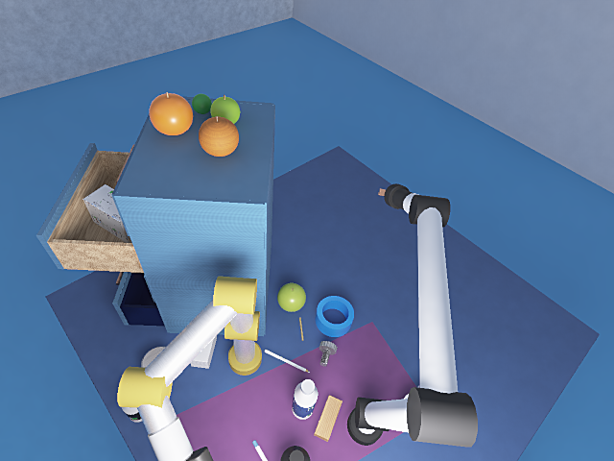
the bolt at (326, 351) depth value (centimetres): 105.7
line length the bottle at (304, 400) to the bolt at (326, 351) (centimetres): 18.8
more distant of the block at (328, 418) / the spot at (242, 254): block at (328, 418)
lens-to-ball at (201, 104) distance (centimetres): 84.4
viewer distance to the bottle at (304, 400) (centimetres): 88.7
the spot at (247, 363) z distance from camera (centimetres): 101.7
